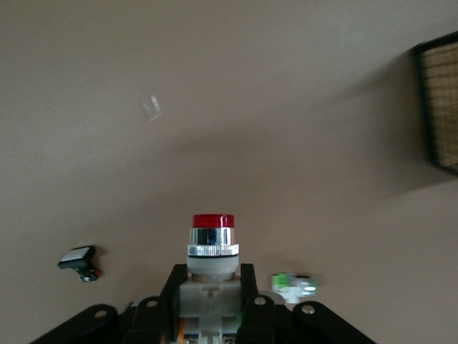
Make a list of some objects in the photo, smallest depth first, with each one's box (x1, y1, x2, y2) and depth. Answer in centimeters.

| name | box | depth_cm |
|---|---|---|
| clear plastic piece | [142, 95, 162, 121] | 39.4 |
| clear plastic piece | [271, 273, 318, 304] | 42.0 |
| black plastic switch | [58, 246, 101, 282] | 44.5 |

